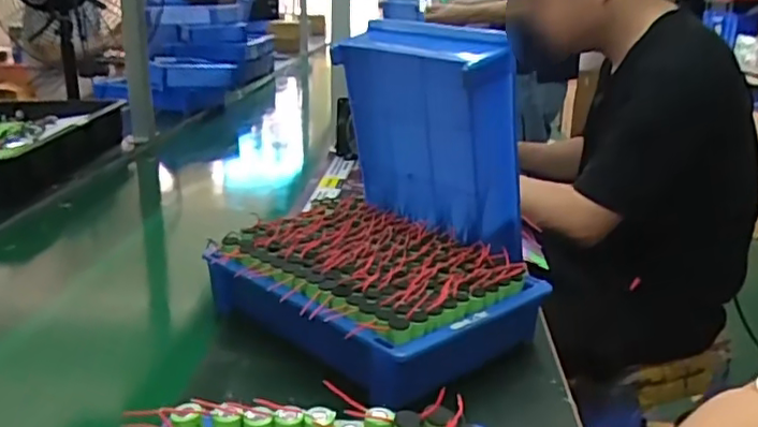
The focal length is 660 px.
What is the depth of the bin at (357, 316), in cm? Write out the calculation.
Endpoints: (223, 237), (527, 342)
Physical size ≈ 32.4 cm
Apparent size = √((527 − 223)² + (342 − 237)²) = 322 px
Depth = focal length × physical size / apparent size = 660 × 32.4 / 322 = 66.4 cm
